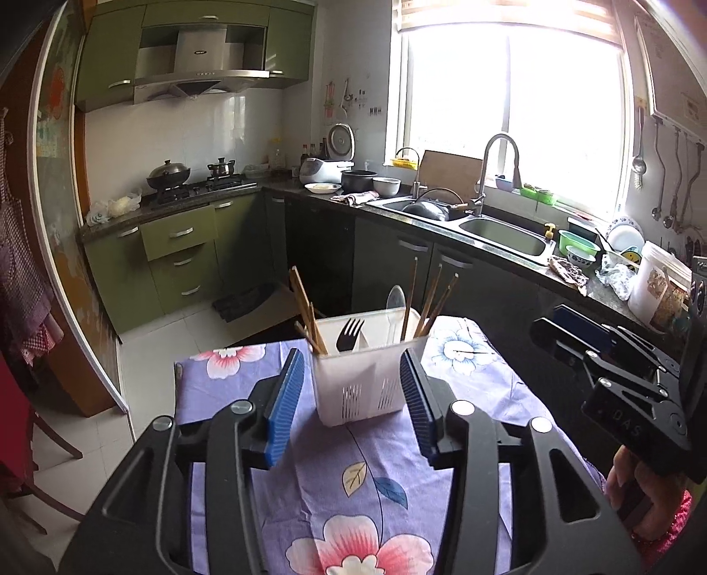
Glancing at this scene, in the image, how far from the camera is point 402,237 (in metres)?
1.033

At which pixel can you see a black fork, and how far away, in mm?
[349, 334], 349 mm

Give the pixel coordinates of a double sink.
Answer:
(499,230)

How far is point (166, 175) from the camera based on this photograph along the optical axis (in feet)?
4.338

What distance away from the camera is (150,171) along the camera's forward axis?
1475 millimetres

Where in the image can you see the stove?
[200,187]

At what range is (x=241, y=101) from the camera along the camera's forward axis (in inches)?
68.46

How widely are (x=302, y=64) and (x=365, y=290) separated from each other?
1.841m

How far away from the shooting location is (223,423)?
0.071m

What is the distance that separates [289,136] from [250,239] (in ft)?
3.373

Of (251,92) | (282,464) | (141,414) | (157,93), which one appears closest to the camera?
(282,464)

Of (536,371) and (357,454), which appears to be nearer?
(357,454)

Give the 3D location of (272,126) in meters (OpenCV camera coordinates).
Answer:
(-0.698, -1.459, 2.047)

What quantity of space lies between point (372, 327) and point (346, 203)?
0.952m

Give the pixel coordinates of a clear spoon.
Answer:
(395,304)

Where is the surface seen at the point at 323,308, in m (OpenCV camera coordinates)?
(-0.174, 0.118, 1.702)

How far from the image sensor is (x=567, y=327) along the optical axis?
6.33 inches

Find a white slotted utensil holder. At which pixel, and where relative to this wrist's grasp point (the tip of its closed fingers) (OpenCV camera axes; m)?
(360, 380), offset (0.012, 0.075, 0.188)

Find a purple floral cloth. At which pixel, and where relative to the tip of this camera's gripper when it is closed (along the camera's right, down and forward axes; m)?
(353, 486), offset (0.004, 0.219, 0.153)

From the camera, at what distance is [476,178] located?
1212 mm

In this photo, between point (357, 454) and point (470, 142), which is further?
point (470, 142)

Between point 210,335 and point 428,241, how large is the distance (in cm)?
141.3

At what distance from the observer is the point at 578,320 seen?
155 mm
